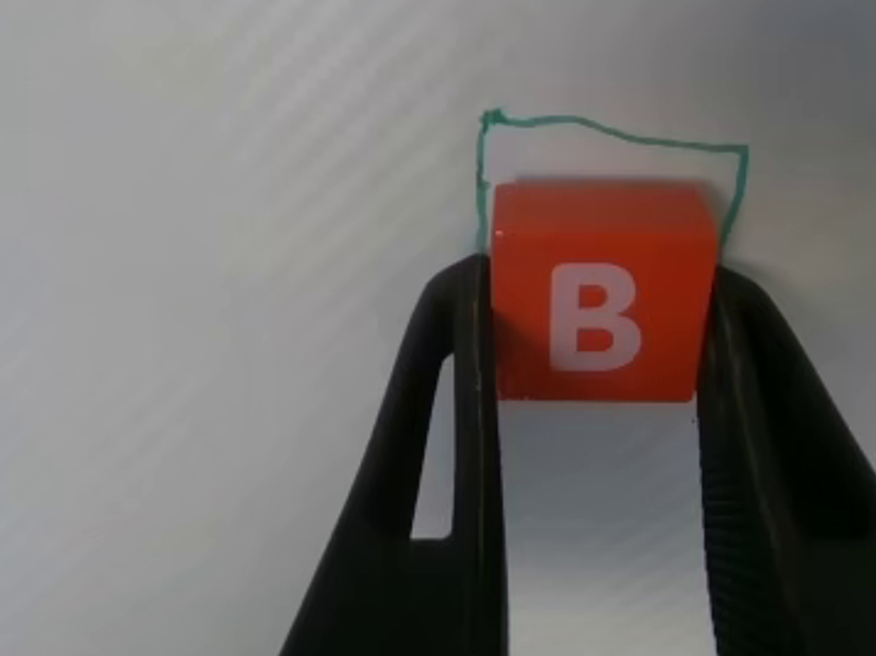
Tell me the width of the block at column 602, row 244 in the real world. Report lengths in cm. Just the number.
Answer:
2.9
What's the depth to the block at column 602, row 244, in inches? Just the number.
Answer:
4.1
